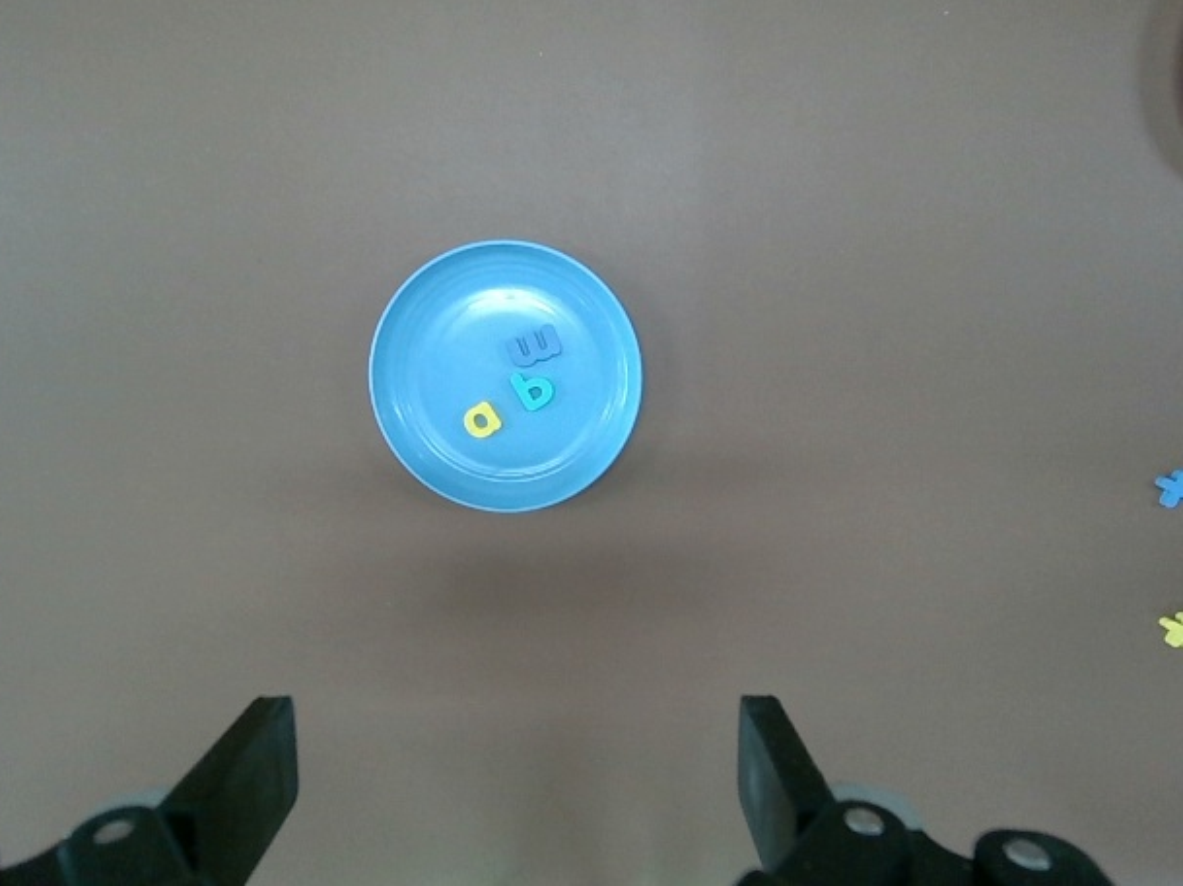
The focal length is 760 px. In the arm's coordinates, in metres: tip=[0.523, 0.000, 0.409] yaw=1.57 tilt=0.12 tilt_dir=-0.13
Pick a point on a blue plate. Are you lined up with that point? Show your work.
Blue plate: at (507, 370)
Going straight down, the gripper lands at: (562, 399)
Error right in the picture ~ -0.040 m
Error up in the picture ~ 0.023 m
Picture right, in the arm's axes = (cos(yaw), sin(yaw)) = (cos(1.57), sin(1.57)) = (0.001, 1.000)
Picture up, in the arm's axes = (-sin(yaw), cos(yaw)) = (-1.000, 0.001)
Move = error right * picture right + error up * picture up = -0.040 * (0.001, 1.000) + 0.023 * (-1.000, 0.001) = (-0.023, -0.040) m
Target = tip + move = (0.523, 0.000) + (-0.023, -0.040) = (0.500, -0.040) m
Distance to move = sqrt((-0.023)**2 + (-0.040)**2) = 0.046 m
Lined up (within 0.02 m)? 0.046 >= 0.02, so no
